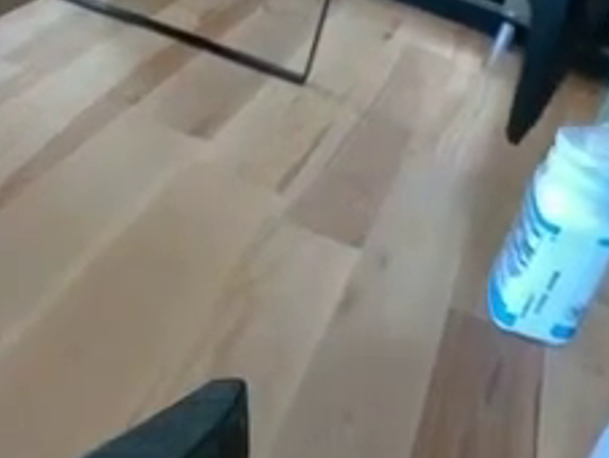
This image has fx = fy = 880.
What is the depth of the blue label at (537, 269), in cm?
36.1
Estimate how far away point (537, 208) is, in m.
0.356
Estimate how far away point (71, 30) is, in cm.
48.5
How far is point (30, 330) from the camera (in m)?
0.290
